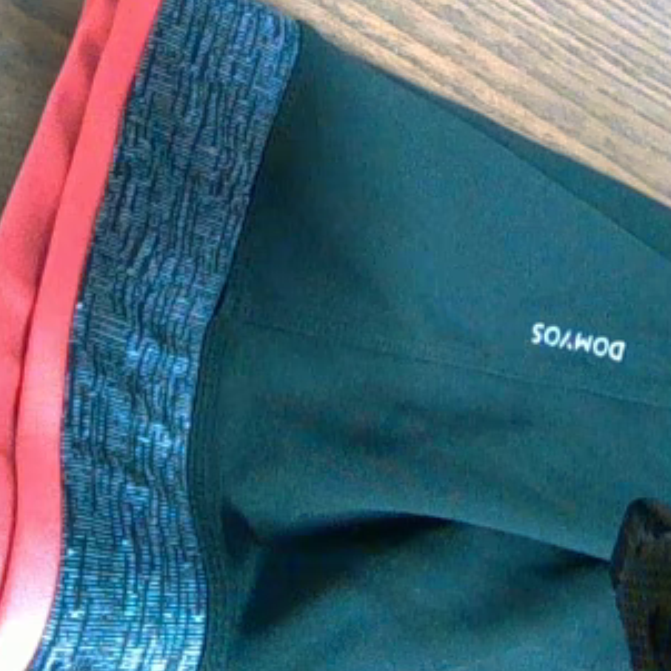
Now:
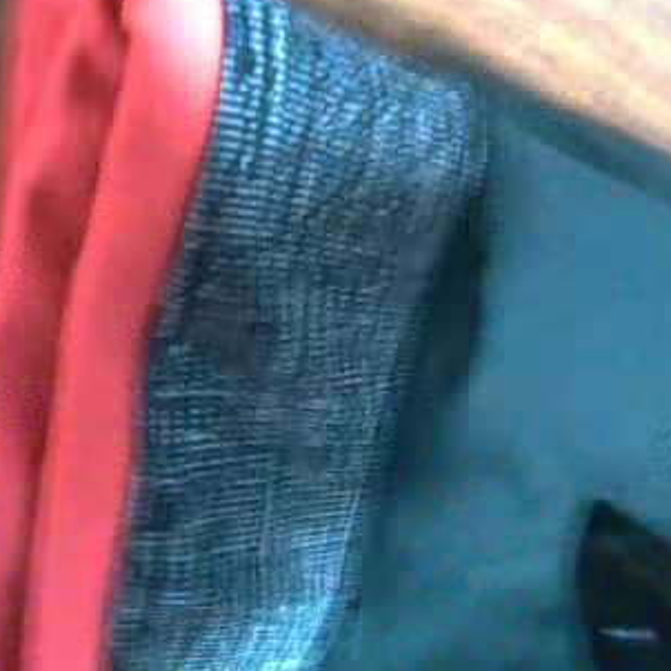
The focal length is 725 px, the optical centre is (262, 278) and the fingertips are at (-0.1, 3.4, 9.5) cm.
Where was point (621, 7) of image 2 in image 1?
[475, 40]
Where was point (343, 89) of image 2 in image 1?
out of view
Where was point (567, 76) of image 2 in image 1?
[433, 74]
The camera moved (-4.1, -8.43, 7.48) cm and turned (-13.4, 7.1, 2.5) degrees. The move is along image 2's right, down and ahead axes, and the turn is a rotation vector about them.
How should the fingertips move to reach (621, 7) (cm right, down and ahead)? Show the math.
Same point in image 1: (475, 40)
Lens distortion: small
Corrected for the turn = (475, 40) rotated by (13.4, -7.1, -2.5) degrees = (383, -165)
Parallax in x = 383 − 621 = -238 px
Pixels from centre = 383 − 262 = 121 px
Depth = (focal length × move right − pixels from centre × move ahead) / parallax = (725 × (-4.1) − 121 × 7.48) / (-238) = (-2972.5 − 905.08) / (-238) = -3877.58 / (-238) = 16.3 cm
Right of the camera ≈ 8.2 cm
Down from the camera ≈ -6.2 cm
Offset = (right, down, depth) − fingertips = (8.2, -6.2, 16.3) − (-0.1, 3.4, 9.5) = (8.3, -9.6, 6.8) cm
If I closed now, would that point be between the fingertips? no
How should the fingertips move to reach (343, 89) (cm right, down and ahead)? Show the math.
Same point in image 1: out of view, so can't triangulate
Depth by eye ≈ 7.7 cm
Right of the camera = (x − centre x) × depth / focal length = (343 − 262) × 7.7 / 725 = 0.9 cm
Down from the camera = (y − centre y) × depth / focal length = (89 − 278) × 7.7 / 725 = -2.0 cm
Offset = (right, down, depth) − fingertips = (0.9, -2.0, 7.7) − (-0.1, 3.4, 9.5) = (1.0, -5.4, -1.8) cm
If I closed now, would that point be between the fingertips? no
